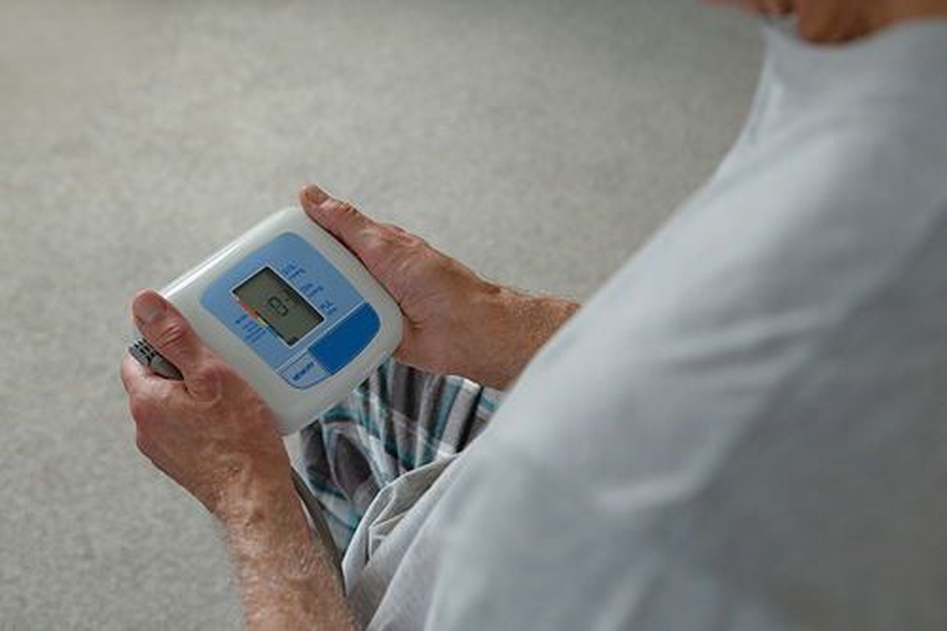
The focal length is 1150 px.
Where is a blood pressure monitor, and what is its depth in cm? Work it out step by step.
Pixel: (288, 315)
Opposite edges: (182, 275), (389, 355)
Span in the image = √((389 − 182)² + (355 − 275)²) = 222 px
Actual span ≈ 13.3 cm
Distance from the camera = focal length × actual span ÷ span in the image = 1150 × 13.3 ÷ 222 = 68.9 cm
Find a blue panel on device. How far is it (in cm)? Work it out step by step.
Pixel: (292, 309)
Opposite edges: (226, 271), (362, 349)
Span in the image = √((362 − 226)² + (349 − 271)²) = 157 px
Actual span ≈ 9.5 cm
Distance from the camera = focal length × actual span ÷ span in the image = 1150 × 9.5 ÷ 157 = 69.6 cm
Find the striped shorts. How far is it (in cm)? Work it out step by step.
Pixel: (387, 436)
Opposite edges: (313, 489), (472, 381)
Span in the image = √((472 − 313)² + (489 − 381)²) = 192 px
Actual span ≈ 12.5 cm
Distance from the camera = focal length × actual span ÷ span in the image = 1150 × 12.5 ÷ 192 = 74.9 cm
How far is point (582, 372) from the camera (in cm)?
45.5
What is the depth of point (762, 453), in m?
0.44
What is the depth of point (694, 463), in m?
0.44
